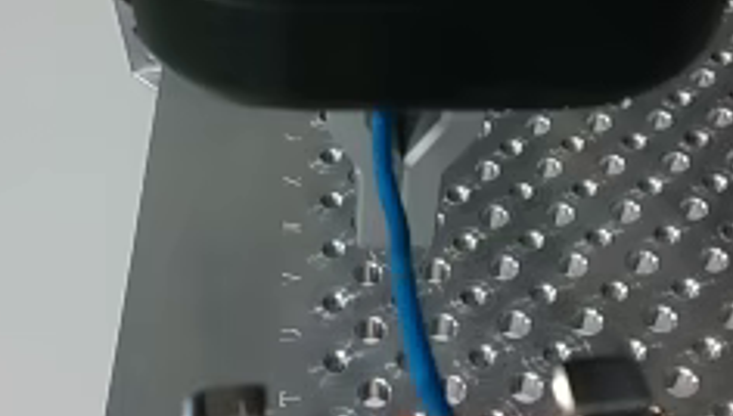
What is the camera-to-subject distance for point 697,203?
0.977 ft

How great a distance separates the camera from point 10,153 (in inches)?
14.38

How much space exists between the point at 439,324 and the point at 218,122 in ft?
0.36

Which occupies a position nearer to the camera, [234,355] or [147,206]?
[234,355]

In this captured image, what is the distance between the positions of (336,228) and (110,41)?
182 millimetres

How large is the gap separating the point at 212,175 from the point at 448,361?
103 millimetres

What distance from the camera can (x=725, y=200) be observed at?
0.30 m

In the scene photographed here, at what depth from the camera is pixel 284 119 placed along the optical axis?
32.6 cm

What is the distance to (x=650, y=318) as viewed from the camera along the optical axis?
0.27m

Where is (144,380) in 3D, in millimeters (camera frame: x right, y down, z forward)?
(-61, 47, 257)

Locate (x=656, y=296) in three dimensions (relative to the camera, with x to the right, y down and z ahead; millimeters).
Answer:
(82, 25, 274)

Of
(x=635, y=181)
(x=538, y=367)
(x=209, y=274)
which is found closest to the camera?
(x=538, y=367)

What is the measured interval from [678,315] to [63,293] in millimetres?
192

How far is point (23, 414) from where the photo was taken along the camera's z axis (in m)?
0.28

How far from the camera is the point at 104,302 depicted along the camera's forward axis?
30.6cm

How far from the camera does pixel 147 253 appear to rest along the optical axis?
0.29 meters

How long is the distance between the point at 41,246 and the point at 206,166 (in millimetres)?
68

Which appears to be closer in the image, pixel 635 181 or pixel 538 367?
pixel 538 367

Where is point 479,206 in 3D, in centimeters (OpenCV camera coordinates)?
(3.5, -0.1, 29.7)

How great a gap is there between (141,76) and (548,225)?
0.626 feet

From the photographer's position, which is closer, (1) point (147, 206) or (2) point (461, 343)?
(2) point (461, 343)

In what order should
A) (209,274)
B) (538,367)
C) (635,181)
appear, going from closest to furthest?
(538,367)
(209,274)
(635,181)

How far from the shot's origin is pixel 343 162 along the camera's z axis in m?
0.31
